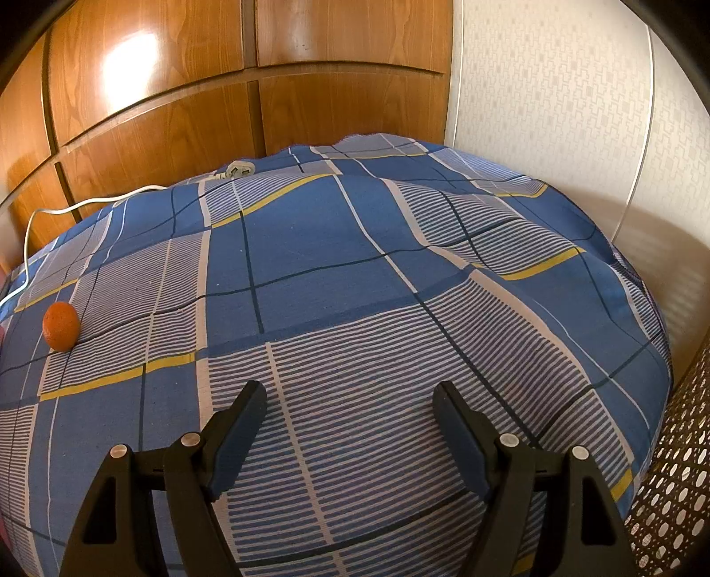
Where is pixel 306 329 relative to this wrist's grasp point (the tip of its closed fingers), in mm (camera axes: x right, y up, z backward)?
(-25, 26, -20)

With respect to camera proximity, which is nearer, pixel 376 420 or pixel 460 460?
pixel 460 460

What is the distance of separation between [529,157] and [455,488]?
0.488 metres

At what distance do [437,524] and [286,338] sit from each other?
11.5cm

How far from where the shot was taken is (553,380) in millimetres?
93

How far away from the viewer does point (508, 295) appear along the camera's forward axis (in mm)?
139

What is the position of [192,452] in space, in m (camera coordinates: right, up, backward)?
(-0.045, -0.041, -0.062)

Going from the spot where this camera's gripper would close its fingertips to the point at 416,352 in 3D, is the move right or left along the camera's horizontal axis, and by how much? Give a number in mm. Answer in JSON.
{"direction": "right", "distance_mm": 34}

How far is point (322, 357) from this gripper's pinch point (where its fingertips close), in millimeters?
20

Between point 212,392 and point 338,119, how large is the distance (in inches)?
18.93

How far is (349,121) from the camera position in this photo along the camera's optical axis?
41.5cm

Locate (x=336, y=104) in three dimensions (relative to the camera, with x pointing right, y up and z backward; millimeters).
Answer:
(-23, 363, -382)

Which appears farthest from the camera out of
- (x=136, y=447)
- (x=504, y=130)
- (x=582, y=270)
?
(x=504, y=130)

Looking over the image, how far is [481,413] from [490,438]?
14mm

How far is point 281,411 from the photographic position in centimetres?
11.4

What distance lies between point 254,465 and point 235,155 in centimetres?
46.6

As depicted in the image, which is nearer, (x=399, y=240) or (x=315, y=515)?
(x=315, y=515)

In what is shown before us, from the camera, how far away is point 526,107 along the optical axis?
284mm

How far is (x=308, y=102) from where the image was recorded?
1.197 ft

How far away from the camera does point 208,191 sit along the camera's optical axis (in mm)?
245

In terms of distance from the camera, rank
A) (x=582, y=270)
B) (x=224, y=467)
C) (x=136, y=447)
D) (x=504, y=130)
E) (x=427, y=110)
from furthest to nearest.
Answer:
(x=427, y=110)
(x=504, y=130)
(x=582, y=270)
(x=136, y=447)
(x=224, y=467)

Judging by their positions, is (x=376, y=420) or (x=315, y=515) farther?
(x=376, y=420)

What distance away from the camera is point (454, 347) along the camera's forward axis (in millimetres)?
139

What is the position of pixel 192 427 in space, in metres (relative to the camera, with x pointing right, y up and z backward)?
(-0.074, -0.055, -0.105)

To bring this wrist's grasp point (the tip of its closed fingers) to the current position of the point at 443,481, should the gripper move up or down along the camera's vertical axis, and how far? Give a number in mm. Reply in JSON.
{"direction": "down", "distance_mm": 32}

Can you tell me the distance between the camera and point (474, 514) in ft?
0.244

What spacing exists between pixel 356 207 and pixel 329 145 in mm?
305
